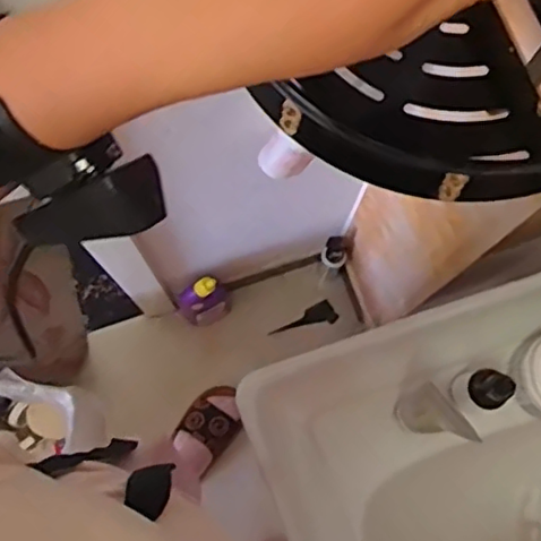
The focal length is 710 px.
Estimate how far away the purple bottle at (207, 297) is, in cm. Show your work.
Edges: (184, 318), (224, 285)
Actual size ≈ 10.4 cm
Size in pixels = √((224 − 184)² + (318 − 285)²) = 52 px
Depth = focal length × actual size ÷ size in pixels = 710 × 10.4 ÷ 52 = 142.0 cm
